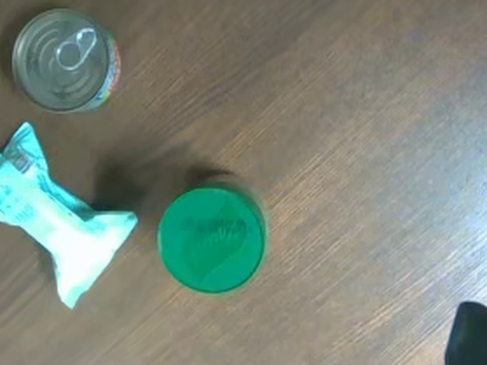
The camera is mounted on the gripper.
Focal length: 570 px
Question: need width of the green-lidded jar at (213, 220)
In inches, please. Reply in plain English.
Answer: I'd estimate 2.6 inches.

